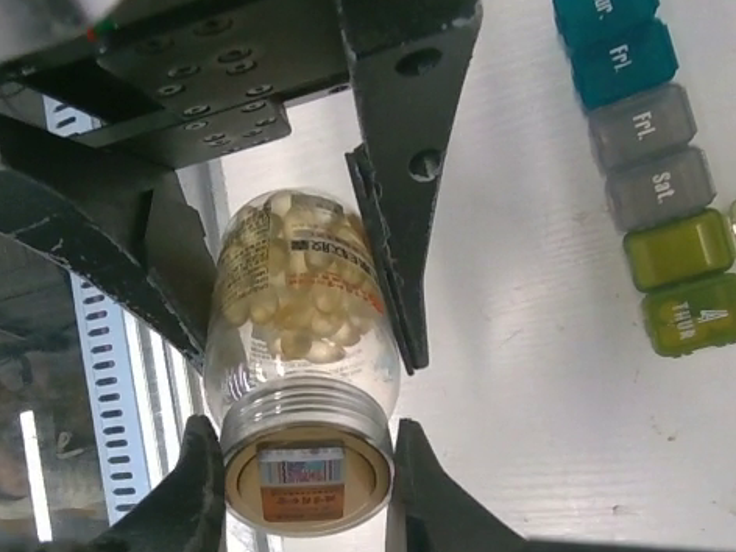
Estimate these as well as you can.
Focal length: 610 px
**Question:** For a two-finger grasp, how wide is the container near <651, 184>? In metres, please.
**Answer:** about 0.027 meters

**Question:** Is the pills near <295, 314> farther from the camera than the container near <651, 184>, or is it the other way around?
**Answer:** the container

